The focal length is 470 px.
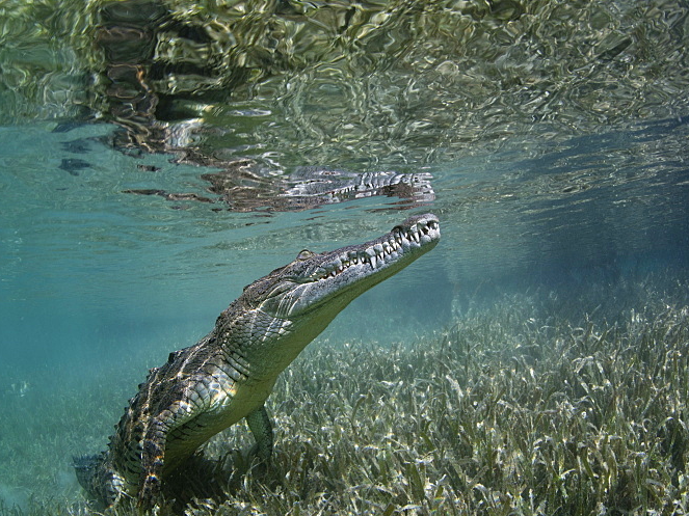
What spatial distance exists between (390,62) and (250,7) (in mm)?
2248

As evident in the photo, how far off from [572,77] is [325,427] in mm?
7140

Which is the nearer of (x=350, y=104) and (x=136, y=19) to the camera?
(x=136, y=19)

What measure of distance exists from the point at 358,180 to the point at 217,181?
11.7 ft

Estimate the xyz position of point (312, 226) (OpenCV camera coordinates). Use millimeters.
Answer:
(-1224, -1167, 18025)

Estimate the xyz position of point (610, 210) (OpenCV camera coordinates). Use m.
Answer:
(11.90, -2.11, 20.68)

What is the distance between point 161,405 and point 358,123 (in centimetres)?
650

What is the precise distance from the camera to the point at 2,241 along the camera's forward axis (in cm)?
1721

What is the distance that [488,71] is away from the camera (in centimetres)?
761

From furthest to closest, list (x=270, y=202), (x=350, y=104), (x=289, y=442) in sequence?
(x=270, y=202)
(x=350, y=104)
(x=289, y=442)

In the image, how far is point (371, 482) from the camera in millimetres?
3924

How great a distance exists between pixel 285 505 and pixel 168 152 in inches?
305

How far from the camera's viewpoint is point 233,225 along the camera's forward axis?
16932 mm

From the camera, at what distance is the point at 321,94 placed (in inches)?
307

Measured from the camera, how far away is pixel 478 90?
827 cm

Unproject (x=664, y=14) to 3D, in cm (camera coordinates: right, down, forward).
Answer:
(439, -333, 646)

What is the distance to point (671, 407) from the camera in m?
4.81

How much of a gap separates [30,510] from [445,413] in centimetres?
619

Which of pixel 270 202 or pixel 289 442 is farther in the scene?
pixel 270 202

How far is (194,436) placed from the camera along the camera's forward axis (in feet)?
14.1

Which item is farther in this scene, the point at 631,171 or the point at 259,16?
the point at 631,171

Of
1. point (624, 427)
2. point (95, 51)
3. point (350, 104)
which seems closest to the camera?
point (624, 427)

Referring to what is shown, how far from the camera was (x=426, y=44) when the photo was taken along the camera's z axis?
667 centimetres
